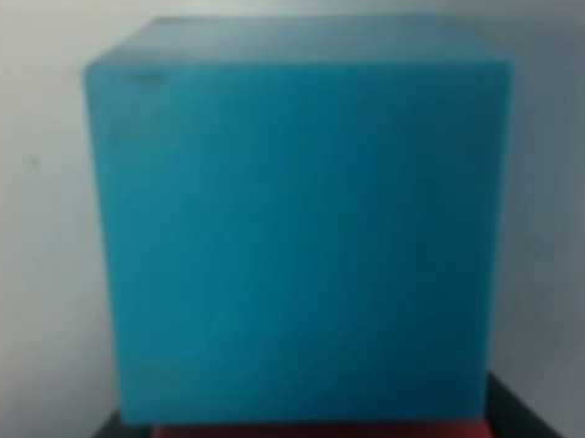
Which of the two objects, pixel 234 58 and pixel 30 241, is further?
pixel 30 241

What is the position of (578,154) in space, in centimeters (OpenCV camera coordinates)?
(4.4, -1.0, 11.6)

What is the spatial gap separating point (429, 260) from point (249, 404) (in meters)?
0.026

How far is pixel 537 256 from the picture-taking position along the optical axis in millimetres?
122

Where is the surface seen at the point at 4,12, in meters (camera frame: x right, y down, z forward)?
(-0.040, -0.029, 0.105)

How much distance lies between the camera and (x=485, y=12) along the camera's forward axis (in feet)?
0.353

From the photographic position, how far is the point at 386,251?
7.8 cm

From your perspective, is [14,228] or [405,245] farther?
[14,228]

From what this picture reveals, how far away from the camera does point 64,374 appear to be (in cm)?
12.8

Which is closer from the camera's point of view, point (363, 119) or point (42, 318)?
point (363, 119)

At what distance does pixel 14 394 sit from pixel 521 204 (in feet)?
0.296

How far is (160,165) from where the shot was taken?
7.4cm

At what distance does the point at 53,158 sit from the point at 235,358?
50 mm

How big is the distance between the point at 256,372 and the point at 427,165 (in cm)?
2.9

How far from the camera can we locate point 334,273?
78mm

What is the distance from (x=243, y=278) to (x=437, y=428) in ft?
0.107

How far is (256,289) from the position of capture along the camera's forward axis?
0.259 feet

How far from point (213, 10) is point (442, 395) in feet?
0.200

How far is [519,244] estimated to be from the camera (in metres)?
0.121

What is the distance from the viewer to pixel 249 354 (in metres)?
0.082

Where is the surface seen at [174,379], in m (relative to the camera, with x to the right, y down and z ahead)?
(-0.013, 0.018, 0.083)
